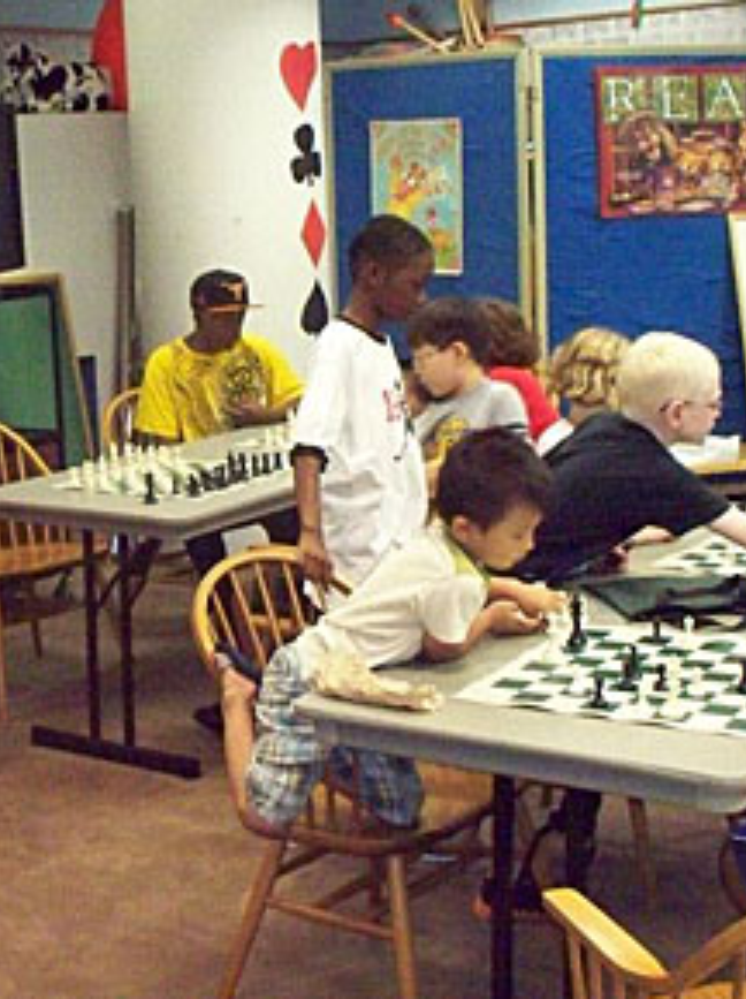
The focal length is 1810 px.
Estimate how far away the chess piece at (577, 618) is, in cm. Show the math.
Endpoints: (580, 593), (576, 652)
True span ~ 9.5 cm
Span in the image = sqrt((580 - 576)**2 + (652 - 593)**2) = 59 px
Distance = focal length * true span / span in the image = 1810 * 9.5 / 59 = 291.4 cm
